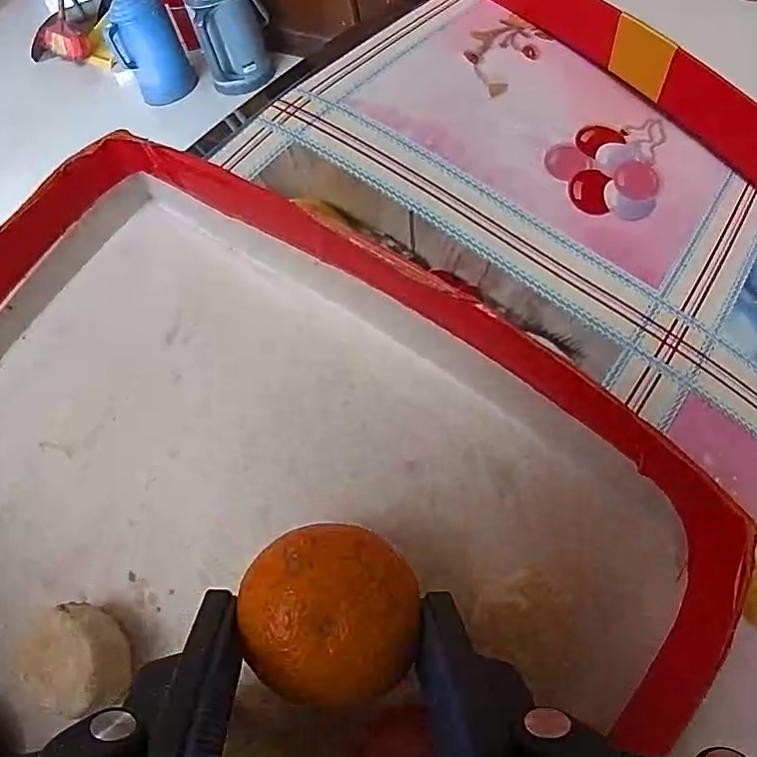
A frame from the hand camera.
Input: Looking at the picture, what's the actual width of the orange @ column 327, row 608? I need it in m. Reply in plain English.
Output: To grasp the orange @ column 327, row 608, the gripper must open about 0.033 metres.
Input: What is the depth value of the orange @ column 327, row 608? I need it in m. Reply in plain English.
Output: Measured from the camera, the orange @ column 327, row 608 is 0.103 metres away.
